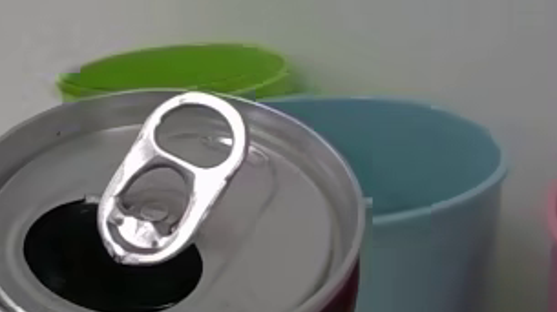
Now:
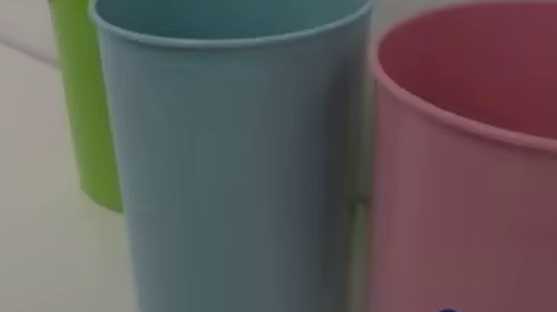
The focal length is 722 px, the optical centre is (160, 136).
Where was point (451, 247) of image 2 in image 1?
out of view
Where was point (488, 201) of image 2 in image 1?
out of view
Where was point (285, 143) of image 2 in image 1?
out of view
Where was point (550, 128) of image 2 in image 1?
out of view
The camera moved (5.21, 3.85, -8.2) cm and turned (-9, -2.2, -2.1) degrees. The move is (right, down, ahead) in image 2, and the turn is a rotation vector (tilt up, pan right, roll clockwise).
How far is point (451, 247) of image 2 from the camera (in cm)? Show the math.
In image 1: out of view, so can't triangulate
Depth: about 28.8 cm
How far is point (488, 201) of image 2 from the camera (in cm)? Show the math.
In image 1: out of view, so can't triangulate
Depth: about 26.7 cm
